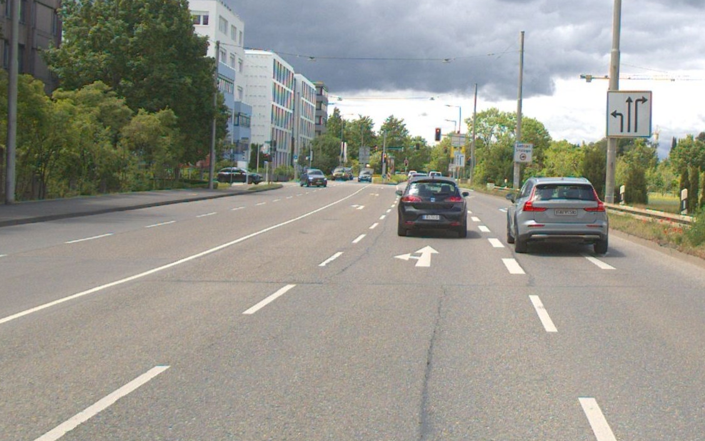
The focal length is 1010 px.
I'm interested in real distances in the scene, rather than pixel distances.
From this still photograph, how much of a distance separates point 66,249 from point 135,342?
11220 millimetres

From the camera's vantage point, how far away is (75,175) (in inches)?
1985

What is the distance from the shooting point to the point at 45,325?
10.4 m

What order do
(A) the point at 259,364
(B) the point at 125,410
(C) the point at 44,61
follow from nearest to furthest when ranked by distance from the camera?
(B) the point at 125,410
(A) the point at 259,364
(C) the point at 44,61

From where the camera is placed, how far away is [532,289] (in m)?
13.6

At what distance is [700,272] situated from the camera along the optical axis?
16108 millimetres

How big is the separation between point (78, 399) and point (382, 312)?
4.68 meters

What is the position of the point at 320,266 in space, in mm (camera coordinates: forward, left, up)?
(16953, 511, -727)

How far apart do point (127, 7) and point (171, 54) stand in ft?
12.9

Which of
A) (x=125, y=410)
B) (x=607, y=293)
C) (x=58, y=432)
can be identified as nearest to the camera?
(x=58, y=432)

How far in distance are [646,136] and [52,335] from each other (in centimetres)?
2649

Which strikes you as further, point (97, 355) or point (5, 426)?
point (97, 355)

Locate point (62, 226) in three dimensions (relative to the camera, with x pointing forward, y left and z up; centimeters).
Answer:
(2768, 762, -12)

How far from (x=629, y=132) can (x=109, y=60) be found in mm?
36708

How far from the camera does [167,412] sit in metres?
6.68

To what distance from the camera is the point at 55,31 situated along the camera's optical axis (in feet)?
239

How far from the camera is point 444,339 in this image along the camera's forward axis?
31.1ft

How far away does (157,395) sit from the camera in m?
7.25

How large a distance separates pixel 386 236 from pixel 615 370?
55.8ft

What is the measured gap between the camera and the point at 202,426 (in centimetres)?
625

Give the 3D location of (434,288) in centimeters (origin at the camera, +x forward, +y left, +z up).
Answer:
(1379, -112, -88)

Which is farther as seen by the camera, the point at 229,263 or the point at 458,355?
the point at 229,263

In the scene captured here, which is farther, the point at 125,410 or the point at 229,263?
the point at 229,263
